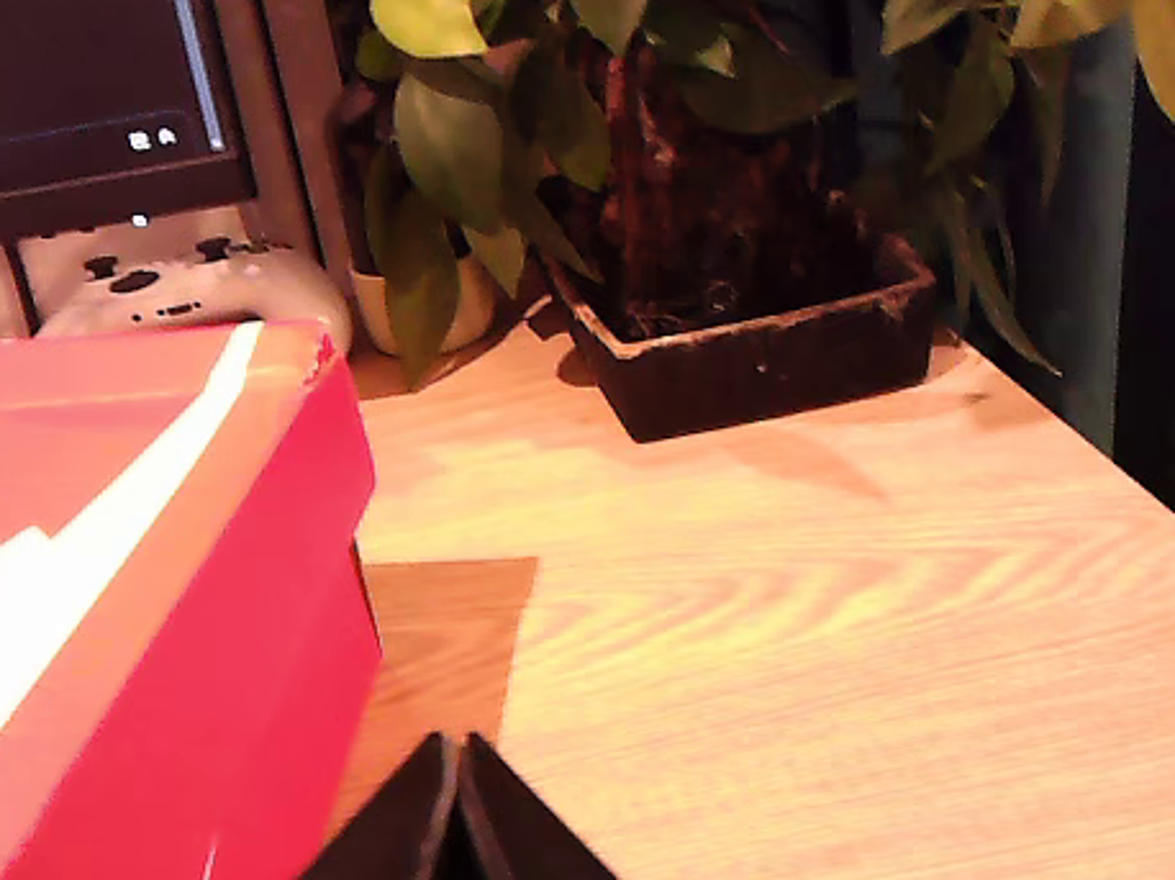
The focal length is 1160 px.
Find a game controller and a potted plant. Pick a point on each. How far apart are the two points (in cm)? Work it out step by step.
Game controller: at (229, 283), depth ≈ 55.1 cm
Potted plant: at (601, 98), depth ≈ 43.0 cm
Gap across the image ≈ 16.4 cm
Depth gap = 55.1 − 43.0 = 12.1 cm
Straight-line distance = √(gap across the image² + depth gap²) = √(16.4² + 12.1²) = 20.4 cm
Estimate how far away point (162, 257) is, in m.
0.588
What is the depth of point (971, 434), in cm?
40.6
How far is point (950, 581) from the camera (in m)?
0.343
